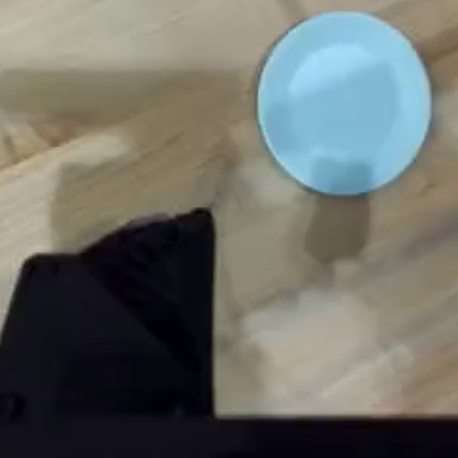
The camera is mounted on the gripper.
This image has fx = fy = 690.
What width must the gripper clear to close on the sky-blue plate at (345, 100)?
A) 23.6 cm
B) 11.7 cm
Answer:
B)
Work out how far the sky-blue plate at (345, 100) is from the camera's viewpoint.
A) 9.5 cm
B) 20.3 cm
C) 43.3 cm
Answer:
C)
